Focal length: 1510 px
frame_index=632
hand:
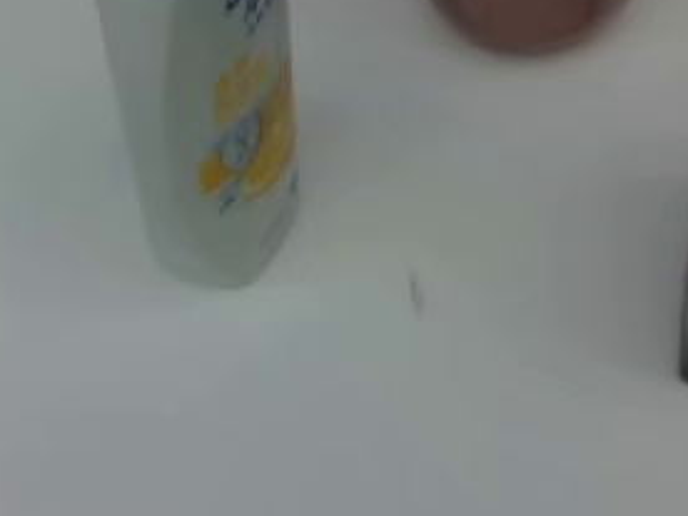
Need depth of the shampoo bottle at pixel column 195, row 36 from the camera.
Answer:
33 cm
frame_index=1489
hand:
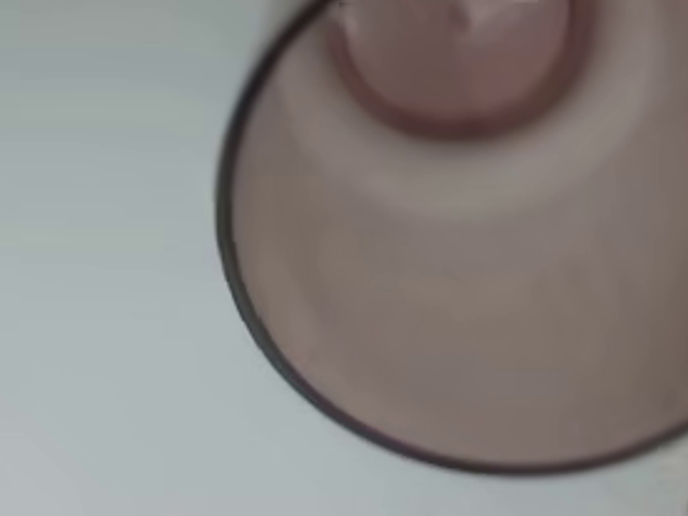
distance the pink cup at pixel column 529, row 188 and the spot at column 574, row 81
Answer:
2 cm
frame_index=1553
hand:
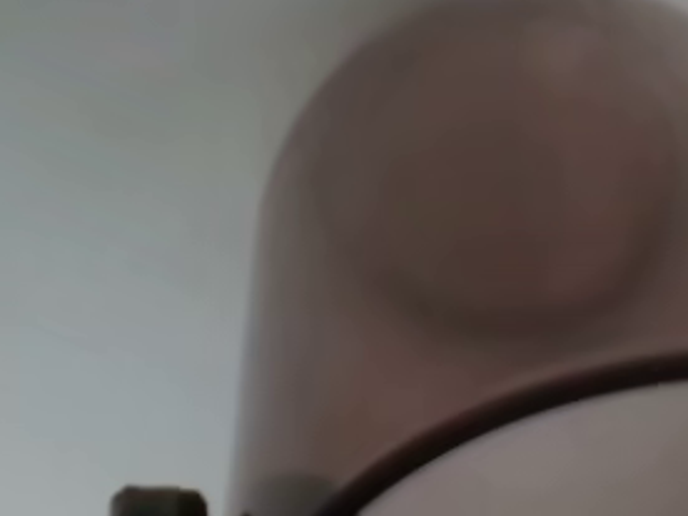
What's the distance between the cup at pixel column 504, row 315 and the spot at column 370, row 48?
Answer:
4 cm
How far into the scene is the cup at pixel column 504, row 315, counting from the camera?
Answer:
20 cm
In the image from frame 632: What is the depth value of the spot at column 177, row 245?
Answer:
40 cm
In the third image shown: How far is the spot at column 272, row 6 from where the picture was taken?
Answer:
19 cm
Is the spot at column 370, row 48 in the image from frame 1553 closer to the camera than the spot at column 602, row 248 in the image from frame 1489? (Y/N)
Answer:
Y
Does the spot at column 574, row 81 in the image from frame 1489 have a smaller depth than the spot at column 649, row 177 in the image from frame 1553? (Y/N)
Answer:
N
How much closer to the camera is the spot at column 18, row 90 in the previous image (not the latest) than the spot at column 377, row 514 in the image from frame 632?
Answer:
13 cm
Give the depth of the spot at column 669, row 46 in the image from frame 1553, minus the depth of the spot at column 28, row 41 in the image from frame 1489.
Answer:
-7 cm
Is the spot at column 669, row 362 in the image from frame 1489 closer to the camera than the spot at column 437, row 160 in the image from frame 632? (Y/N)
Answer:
Y
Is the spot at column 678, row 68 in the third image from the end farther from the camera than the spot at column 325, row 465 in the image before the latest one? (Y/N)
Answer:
Y
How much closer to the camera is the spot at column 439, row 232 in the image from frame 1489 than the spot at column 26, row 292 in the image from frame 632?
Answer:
14 cm
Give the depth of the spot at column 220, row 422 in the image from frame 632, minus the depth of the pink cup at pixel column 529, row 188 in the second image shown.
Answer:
13 cm
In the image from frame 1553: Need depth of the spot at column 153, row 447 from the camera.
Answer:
21 cm
